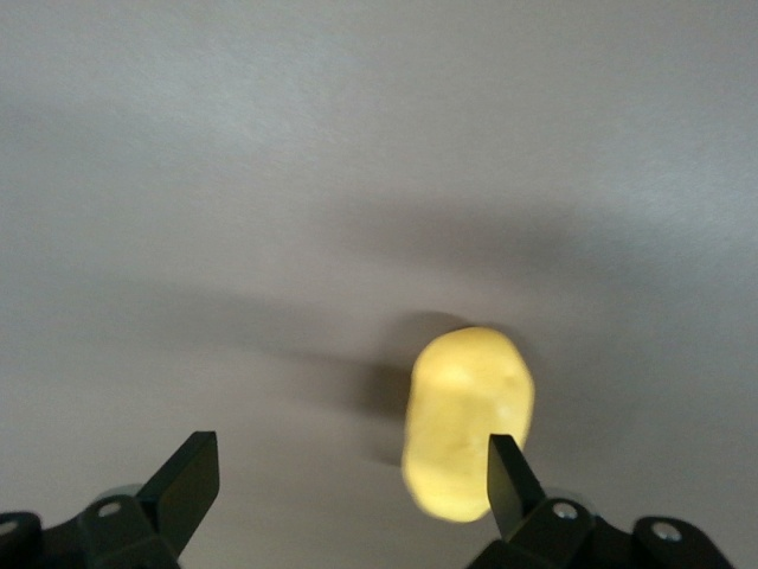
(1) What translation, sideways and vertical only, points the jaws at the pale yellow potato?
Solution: right by 4.7 cm, then up by 1.9 cm
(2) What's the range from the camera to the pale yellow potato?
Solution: 19.0 cm
